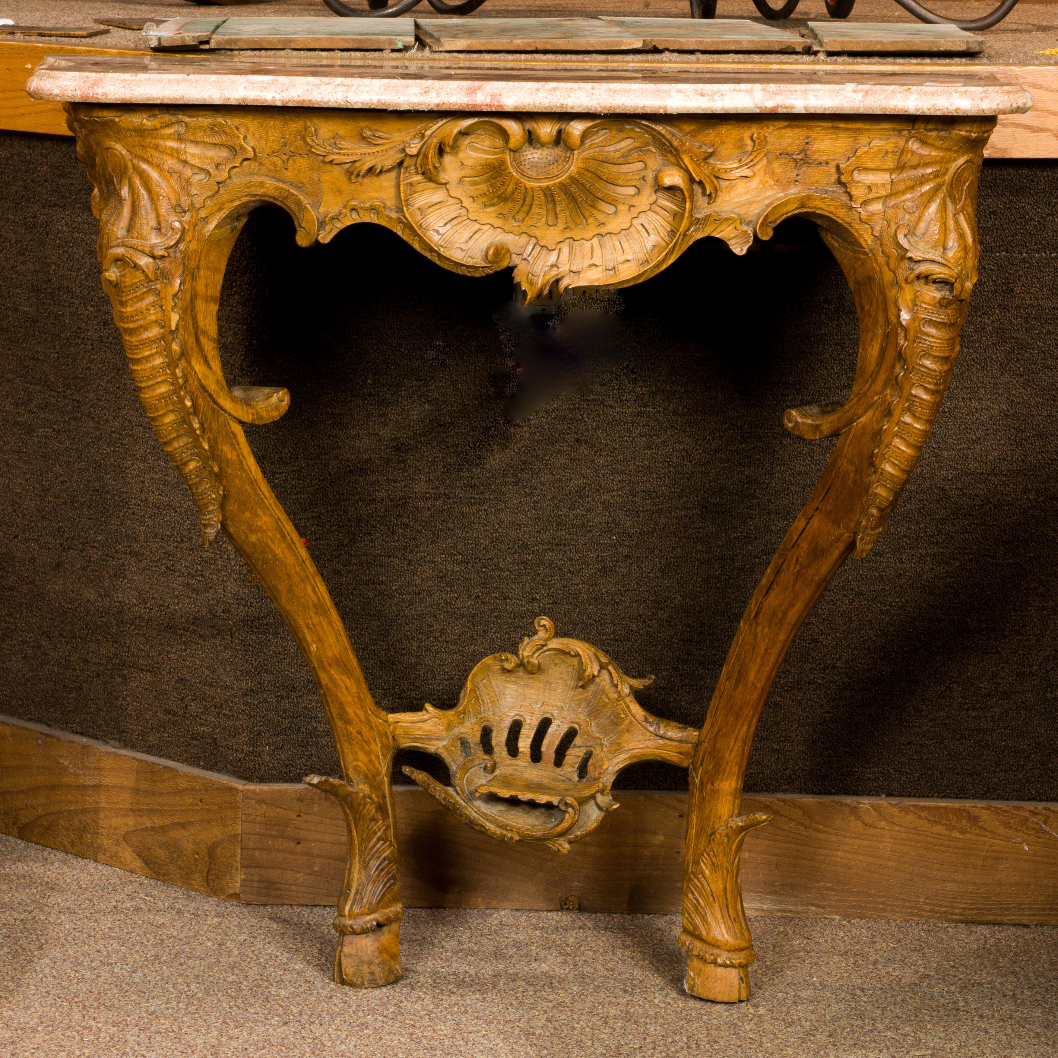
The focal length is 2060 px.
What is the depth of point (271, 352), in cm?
211.7
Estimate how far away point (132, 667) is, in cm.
225.9
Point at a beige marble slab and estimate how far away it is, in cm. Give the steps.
Position in the image: (523, 91)
Edge pixels: (27, 84), (1026, 98)
Apparent size = sqrt((1026 - 27)^2 + (98 - 84)^2) = 999 px
Actual size: about 81.9 cm
Depth = focal length * actual size / apparent size = 2060 * 81.9 / 999 = 168.9 cm
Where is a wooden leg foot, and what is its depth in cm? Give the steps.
Position in the image: (369, 957)
Edge pixels: (334, 975), (399, 943)
Apparent size = sqrt((399 - 334)^2 + (975 - 943)^2) = 72 px
Actual size: about 7.3 cm
Depth = focal length * actual size / apparent size = 2060 * 7.3 / 72 = 208.9 cm
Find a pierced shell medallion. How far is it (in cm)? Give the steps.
Position in the image: (539, 740)
Edge pixels: (404, 769), (694, 729)
Apparent size = sqrt((694 - 404)^2 + (769 - 729)^2) = 293 px
Actual size: about 29.4 cm
Depth = focal length * actual size / apparent size = 2060 * 29.4 / 293 = 206.7 cm
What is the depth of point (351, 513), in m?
2.175
